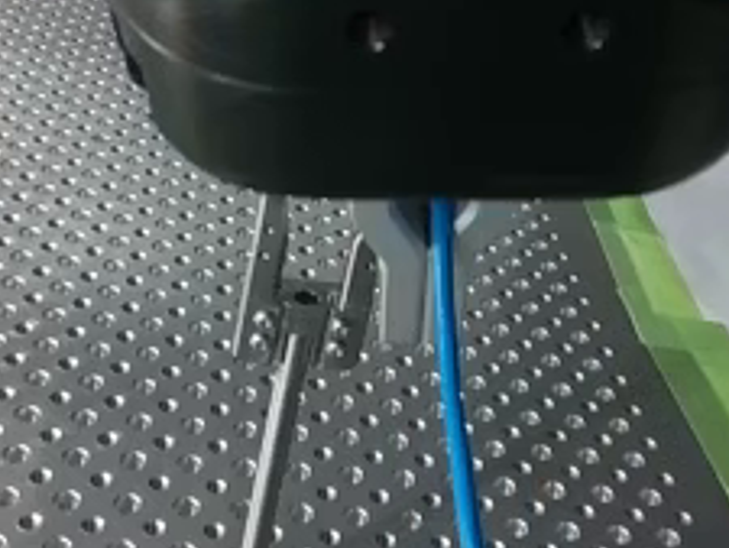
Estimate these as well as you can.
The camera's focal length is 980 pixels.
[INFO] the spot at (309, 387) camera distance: 40 cm
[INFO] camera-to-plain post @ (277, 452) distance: 27 cm
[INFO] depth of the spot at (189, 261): 46 cm
